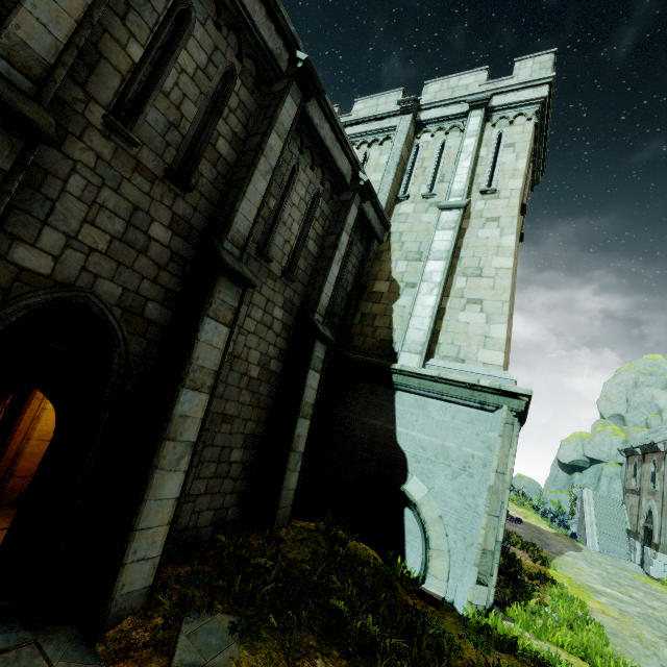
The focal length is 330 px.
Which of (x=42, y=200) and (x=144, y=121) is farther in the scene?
(x=144, y=121)

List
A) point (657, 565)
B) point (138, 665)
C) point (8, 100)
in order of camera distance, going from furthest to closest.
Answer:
point (657, 565)
point (138, 665)
point (8, 100)

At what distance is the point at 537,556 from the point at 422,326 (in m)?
13.4

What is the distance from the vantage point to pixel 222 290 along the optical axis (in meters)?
5.55

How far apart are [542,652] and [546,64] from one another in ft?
52.7

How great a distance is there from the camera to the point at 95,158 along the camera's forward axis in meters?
4.44

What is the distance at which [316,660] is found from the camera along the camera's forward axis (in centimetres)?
445

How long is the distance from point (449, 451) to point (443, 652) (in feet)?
12.6

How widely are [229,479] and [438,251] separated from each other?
27.3 ft

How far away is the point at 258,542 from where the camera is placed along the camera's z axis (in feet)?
20.9

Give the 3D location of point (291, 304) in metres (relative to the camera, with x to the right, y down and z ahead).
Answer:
(-1.06, -0.72, 8.35)

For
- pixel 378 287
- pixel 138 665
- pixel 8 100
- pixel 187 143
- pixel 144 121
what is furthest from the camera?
pixel 378 287

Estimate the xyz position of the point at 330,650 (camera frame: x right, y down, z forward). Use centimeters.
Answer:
(-4, 445, 467)

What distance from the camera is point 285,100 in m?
6.56

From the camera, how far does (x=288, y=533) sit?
7141 millimetres

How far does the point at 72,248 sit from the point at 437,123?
13085 millimetres

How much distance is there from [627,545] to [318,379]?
93.8ft

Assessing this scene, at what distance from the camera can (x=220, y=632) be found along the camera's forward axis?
14.3 ft

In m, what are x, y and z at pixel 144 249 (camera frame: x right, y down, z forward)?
(-2.88, -1.28, 5.09)

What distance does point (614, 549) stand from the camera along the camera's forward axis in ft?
74.0

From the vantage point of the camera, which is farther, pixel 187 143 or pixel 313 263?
pixel 313 263

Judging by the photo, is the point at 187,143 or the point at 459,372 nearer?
the point at 187,143

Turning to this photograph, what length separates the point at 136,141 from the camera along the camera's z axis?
15.6ft
